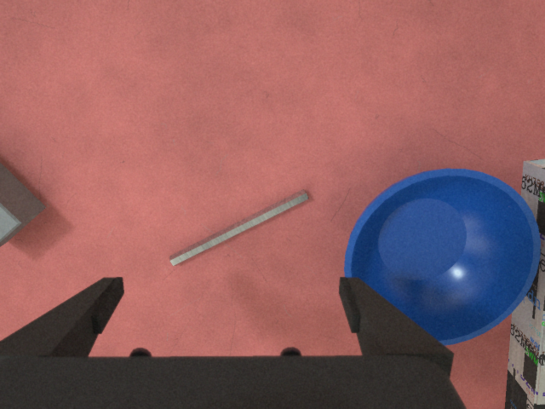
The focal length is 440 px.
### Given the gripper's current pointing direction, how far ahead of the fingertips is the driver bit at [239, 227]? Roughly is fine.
Roughly 6 centimeters ahead of the tips.

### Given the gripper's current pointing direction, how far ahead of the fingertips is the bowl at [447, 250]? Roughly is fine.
Roughly 6 centimeters ahead of the tips.

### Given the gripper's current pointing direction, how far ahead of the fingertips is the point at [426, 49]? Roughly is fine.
Roughly 6 centimeters ahead of the tips.

